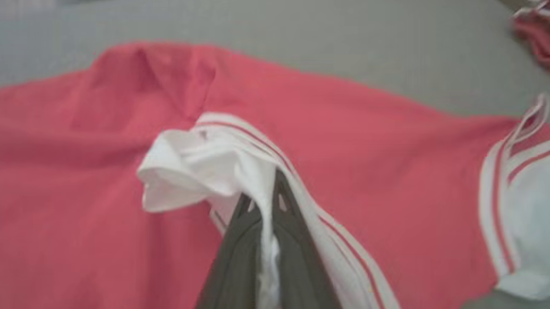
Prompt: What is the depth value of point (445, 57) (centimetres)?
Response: 28.7 cm.

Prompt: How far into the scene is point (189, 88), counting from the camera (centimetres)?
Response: It's roughly 17.6 cm from the lens.

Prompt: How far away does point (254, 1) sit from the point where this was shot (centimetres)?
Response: 27.9 cm, roughly.

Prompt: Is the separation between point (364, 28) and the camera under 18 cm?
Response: no

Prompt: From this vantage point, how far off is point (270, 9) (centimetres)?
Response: It's 27.3 cm away.

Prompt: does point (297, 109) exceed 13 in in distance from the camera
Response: no

